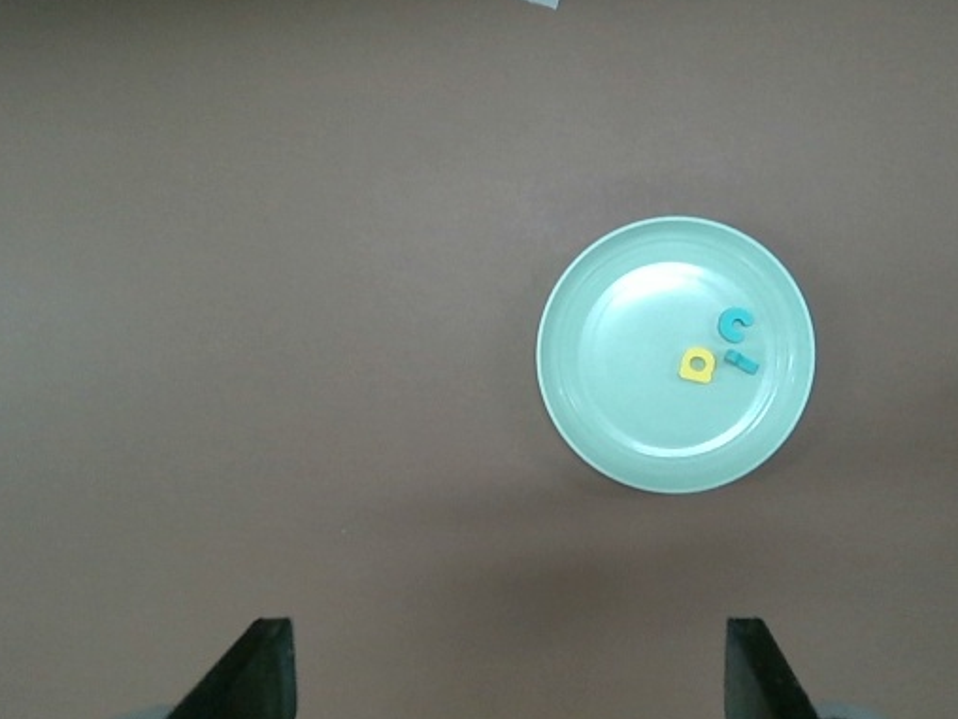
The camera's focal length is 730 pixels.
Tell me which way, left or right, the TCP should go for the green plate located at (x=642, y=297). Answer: The answer is right.
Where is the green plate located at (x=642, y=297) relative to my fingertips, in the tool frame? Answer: Move the gripper 7.1 centimetres right, 7.3 centimetres up and 38.1 centimetres forward.
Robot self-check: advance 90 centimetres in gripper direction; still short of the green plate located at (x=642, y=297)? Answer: No.
